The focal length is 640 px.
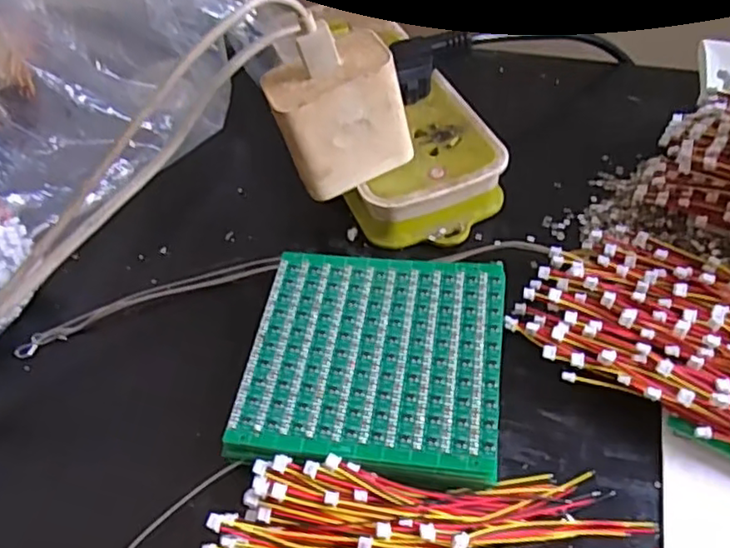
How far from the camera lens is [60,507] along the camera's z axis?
310 mm

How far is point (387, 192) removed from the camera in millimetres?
294

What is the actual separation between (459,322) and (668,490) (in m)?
0.097

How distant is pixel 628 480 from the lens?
0.234 meters

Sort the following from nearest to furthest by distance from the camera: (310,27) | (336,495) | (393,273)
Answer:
1. (336,495)
2. (310,27)
3. (393,273)

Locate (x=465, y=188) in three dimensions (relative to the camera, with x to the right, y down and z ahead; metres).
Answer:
(0.047, -0.040, 0.298)

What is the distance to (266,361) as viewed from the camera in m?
0.256

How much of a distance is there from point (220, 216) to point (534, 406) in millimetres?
227

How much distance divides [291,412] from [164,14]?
0.196m

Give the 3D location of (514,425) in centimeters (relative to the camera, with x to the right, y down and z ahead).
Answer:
(5.9, 6.0, 25.0)

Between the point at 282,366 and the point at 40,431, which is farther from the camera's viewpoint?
the point at 40,431

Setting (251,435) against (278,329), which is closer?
(251,435)

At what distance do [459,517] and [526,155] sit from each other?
0.204 meters

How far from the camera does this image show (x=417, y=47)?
12.77 inches

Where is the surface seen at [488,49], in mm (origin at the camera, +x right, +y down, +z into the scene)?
(80, -146, 414)

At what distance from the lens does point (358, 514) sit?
0.220 meters

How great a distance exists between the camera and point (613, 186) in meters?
0.327

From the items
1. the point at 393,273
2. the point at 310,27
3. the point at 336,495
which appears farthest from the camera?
the point at 393,273

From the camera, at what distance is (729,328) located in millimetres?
251

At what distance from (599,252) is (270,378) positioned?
0.156 metres

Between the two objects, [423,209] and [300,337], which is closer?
[300,337]

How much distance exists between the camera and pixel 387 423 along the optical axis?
0.235 m
